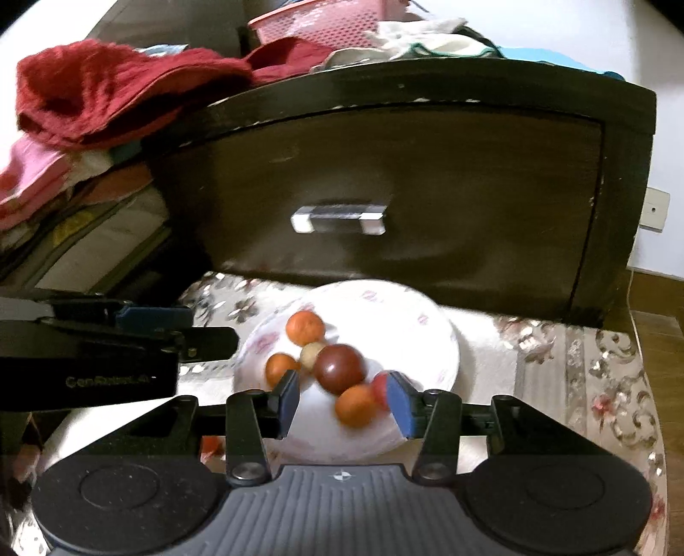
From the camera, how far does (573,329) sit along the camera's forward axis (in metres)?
0.235

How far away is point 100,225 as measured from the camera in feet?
1.016

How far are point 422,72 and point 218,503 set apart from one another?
25.1 cm

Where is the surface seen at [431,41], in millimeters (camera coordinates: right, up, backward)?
(82, 244, -214)

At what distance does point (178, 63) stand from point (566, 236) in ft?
1.319

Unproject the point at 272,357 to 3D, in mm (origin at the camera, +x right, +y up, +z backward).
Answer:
(-58, -46, -253)

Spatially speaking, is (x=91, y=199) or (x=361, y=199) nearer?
(x=361, y=199)

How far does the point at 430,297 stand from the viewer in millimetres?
313

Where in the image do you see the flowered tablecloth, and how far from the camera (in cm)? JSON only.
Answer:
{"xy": [599, 377], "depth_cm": 19.7}

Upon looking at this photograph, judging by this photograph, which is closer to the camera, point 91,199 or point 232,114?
point 232,114

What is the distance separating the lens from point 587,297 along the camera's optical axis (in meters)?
0.231

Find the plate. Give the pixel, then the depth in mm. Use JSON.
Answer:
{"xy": [427, 324], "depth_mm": 261}

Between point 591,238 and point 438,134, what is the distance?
0.152 meters

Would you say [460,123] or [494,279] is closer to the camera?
[460,123]

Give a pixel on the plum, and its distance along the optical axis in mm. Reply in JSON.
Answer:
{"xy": [340, 367], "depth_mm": 225}

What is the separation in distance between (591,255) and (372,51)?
27.1 cm

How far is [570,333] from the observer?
0.234 metres

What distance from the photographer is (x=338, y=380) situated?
224 millimetres

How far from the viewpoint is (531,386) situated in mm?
215

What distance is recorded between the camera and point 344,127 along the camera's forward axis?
9.16 inches
